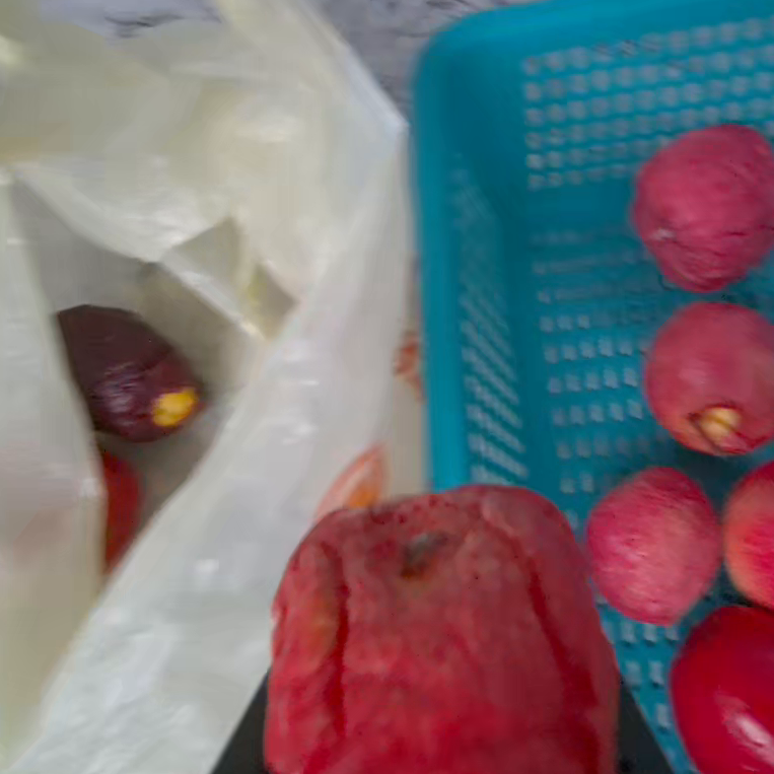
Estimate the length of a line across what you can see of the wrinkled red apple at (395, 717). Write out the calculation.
Actual span ≈ 3.4 cm
Opposite edges: (267, 717), (618, 717)
Span in the image = 618 - 267 = 351 px
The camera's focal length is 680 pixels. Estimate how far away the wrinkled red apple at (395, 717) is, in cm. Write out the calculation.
Distance = focal length * actual span / span in the image = 680 * 3.4 / 351 = 6.6 cm
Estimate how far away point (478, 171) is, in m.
0.325
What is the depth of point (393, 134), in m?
0.173
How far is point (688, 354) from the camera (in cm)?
28.1
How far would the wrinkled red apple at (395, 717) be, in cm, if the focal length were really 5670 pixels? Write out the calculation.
Distance = focal length * actual span / span in the image = 5670 * 3.4 / 351 = 54.9 cm
